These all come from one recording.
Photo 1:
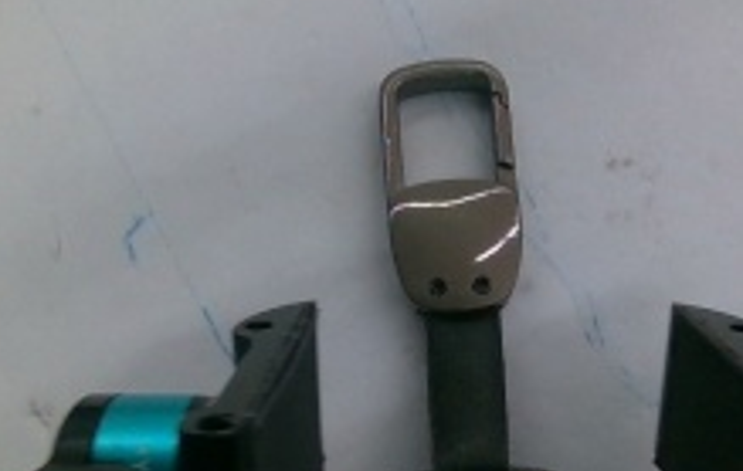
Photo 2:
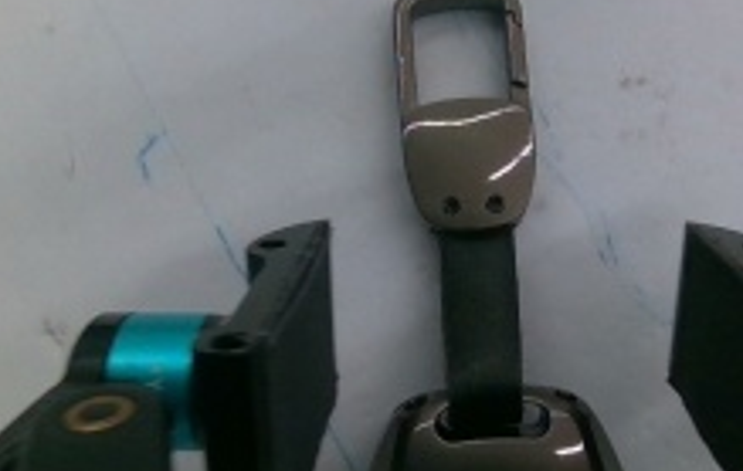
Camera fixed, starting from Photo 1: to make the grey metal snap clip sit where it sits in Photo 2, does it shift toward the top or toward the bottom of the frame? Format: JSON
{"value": "toward the top"}

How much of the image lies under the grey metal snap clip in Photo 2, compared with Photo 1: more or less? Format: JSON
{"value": "more"}

